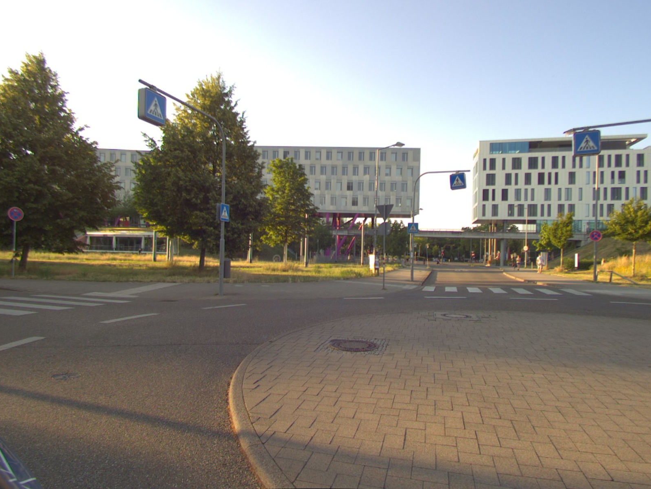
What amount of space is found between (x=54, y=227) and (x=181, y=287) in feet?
42.1

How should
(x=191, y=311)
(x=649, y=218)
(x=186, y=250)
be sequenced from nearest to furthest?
(x=191, y=311)
(x=649, y=218)
(x=186, y=250)

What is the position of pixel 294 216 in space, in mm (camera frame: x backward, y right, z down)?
(-29483, -2246, -1953)

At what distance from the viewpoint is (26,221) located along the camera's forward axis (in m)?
20.3

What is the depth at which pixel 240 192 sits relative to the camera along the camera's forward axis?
66.3 ft

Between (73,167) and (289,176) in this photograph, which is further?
(289,176)

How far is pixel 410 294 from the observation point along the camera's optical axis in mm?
16245

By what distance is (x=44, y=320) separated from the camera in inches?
343

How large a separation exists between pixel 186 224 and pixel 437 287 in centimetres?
1345

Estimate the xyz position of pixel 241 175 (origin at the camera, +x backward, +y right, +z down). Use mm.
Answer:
(-21427, -4492, -3558)

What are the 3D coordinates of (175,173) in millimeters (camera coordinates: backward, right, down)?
(-19624, -7293, -3370)

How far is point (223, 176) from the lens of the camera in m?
21.2

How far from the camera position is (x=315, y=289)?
1723 centimetres

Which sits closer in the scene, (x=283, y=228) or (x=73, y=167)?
(x=73, y=167)

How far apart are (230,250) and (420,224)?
10.8 metres

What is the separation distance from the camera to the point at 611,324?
28.3 ft

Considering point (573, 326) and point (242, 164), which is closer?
point (573, 326)

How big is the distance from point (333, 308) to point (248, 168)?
42.0 ft

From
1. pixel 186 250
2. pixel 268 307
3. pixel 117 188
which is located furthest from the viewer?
pixel 186 250

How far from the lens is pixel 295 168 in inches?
1225

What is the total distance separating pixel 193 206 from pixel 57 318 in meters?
12.4

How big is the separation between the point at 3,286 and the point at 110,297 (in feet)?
18.1

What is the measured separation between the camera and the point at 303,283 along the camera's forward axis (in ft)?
64.7
